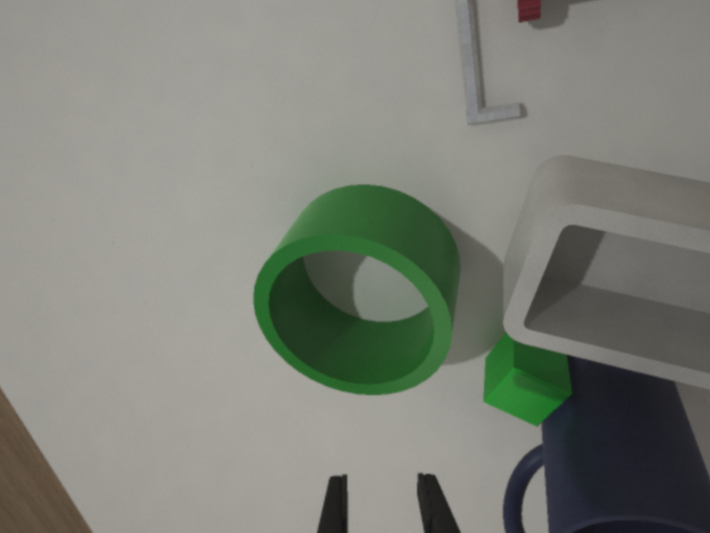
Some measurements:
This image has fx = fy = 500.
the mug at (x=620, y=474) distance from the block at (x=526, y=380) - 5.3cm.
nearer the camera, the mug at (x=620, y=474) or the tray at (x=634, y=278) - The mug.
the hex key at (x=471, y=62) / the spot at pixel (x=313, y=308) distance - 14.4cm.
